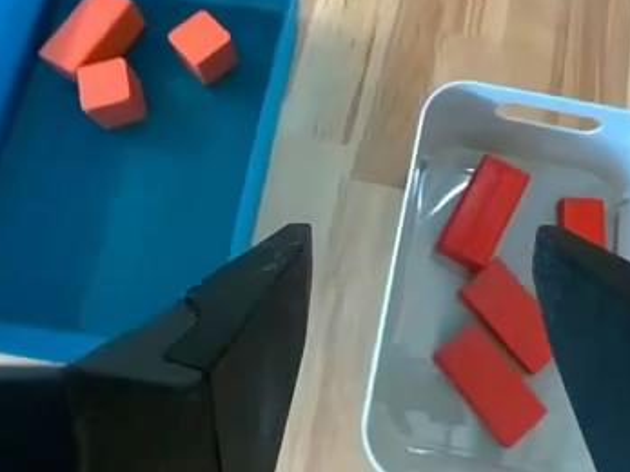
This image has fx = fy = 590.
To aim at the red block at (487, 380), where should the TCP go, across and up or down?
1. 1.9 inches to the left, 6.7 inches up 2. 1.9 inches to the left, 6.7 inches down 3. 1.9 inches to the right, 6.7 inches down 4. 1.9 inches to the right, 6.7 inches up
3
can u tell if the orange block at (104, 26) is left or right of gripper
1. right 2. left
2
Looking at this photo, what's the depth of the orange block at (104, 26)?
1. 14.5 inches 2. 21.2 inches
1
